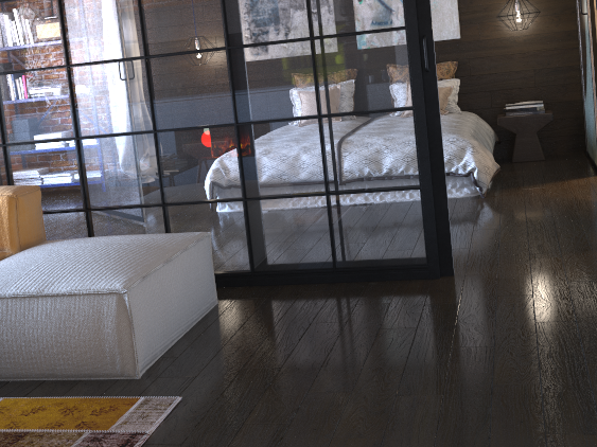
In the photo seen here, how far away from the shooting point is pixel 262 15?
14.6 ft

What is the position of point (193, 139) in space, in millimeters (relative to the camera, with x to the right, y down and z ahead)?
(-523, -419, 4647)

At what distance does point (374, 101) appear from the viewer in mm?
4417

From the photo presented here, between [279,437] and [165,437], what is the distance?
0.36 meters

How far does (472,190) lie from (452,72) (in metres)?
2.04

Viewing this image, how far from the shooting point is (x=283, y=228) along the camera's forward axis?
4.64 meters

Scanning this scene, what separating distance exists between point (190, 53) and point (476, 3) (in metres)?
4.41

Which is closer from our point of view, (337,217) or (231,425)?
(231,425)

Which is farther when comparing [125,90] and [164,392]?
[125,90]

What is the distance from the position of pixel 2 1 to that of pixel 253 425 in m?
2.85

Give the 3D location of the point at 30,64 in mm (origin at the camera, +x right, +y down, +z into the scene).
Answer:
(-1387, -823, 4757)

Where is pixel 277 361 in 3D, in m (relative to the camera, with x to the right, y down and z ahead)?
(-0.08, 0.51, 3.55)

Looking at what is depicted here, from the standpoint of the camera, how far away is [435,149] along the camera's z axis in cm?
444

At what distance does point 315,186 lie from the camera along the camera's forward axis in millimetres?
4562

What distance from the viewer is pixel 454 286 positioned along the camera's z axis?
435 centimetres

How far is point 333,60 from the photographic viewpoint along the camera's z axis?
4422 millimetres

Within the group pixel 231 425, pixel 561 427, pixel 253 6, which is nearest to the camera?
pixel 561 427

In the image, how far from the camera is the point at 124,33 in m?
4.62

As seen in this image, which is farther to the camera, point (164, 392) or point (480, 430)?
point (164, 392)

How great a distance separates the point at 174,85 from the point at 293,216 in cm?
88

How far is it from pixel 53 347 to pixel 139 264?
47 centimetres

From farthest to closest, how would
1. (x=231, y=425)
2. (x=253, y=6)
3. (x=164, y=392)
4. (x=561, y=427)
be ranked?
(x=253, y=6), (x=164, y=392), (x=231, y=425), (x=561, y=427)

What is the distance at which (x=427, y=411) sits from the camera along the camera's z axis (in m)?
2.95
